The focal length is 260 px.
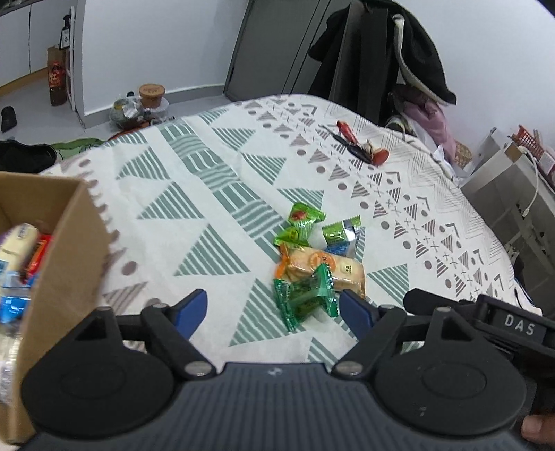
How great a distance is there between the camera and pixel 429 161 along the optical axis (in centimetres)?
52.4

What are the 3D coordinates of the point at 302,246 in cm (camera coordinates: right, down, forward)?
(3.3, 1.7, 29.5)

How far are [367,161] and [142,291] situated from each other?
0.455 meters

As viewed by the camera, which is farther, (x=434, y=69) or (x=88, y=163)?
(x=434, y=69)

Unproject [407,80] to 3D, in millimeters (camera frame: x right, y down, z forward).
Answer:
(424, -481, 641)

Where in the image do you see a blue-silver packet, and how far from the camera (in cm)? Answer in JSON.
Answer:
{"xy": [342, 236], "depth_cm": 27.9}

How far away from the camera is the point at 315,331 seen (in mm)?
239

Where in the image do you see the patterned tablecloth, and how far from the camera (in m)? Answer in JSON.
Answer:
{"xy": [208, 180], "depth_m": 0.332}

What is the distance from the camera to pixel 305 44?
3.395 feet

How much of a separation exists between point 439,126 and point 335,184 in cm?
53.0

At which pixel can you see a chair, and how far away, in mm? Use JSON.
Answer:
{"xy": [382, 52], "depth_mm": 504}

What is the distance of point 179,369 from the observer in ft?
0.191

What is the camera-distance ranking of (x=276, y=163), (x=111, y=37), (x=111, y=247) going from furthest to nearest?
(x=111, y=37) → (x=276, y=163) → (x=111, y=247)

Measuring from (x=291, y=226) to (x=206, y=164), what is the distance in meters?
0.156

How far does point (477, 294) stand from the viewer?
340 millimetres

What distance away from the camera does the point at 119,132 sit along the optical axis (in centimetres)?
101.9

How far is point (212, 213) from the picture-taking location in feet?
0.985

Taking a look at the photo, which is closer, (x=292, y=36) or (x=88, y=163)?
(x=88, y=163)

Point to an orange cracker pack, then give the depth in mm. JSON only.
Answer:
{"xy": [342, 270], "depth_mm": 268}

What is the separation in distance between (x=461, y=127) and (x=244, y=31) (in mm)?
1293

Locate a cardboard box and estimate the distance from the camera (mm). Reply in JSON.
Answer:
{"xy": [66, 250], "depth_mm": 136}

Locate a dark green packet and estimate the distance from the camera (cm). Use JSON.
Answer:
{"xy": [307, 298], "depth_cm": 22.9}

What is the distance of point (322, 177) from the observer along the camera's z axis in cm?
40.7
